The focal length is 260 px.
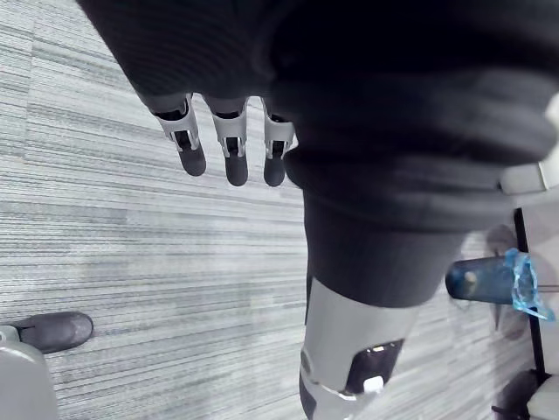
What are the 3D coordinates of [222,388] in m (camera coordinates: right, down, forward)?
(-0.141, 0.376, 0.586)

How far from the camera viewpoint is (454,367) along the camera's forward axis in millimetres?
1079

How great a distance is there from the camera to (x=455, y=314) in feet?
3.739

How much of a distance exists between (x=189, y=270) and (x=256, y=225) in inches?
7.58

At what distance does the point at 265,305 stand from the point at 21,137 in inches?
23.01

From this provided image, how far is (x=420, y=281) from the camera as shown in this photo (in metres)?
0.070

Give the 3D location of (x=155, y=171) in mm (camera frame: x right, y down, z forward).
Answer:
(-278, -100, 565)

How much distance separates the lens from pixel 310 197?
0.231ft

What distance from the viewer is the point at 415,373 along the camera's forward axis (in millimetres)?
940

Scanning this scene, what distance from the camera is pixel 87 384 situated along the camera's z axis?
468 mm

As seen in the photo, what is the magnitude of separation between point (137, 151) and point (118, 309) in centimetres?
31.5

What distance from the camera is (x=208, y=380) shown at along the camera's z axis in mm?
574

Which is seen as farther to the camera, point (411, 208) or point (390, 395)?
point (390, 395)

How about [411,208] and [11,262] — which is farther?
[11,262]

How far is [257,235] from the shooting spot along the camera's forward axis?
67.0cm

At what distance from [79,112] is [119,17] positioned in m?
0.594

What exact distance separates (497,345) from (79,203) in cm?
178.2

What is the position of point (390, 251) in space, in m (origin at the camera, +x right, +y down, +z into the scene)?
(0.024, 0.008, 0.062)

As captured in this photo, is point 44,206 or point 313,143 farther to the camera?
point 44,206

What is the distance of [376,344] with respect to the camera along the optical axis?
79mm

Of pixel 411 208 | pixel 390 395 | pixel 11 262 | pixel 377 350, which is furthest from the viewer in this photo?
pixel 390 395

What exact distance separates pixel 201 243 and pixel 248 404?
1.269ft

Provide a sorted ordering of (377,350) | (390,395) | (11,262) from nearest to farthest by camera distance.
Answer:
(377,350)
(11,262)
(390,395)
